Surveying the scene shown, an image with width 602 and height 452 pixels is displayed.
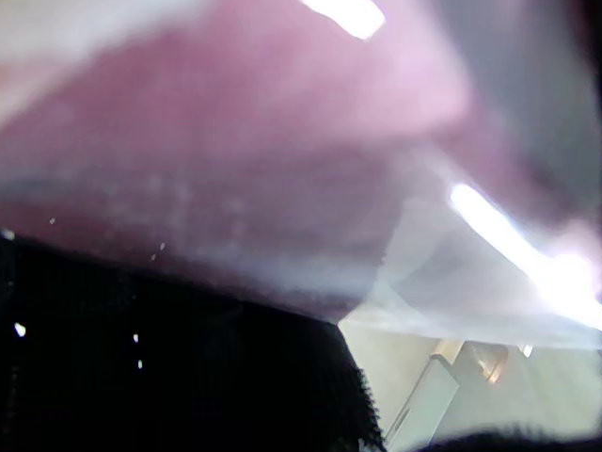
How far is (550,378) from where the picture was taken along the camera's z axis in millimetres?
892

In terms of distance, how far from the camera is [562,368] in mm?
918

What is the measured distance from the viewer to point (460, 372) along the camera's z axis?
2.543 ft

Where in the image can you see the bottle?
(202, 102)

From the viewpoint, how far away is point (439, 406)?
74.3 cm
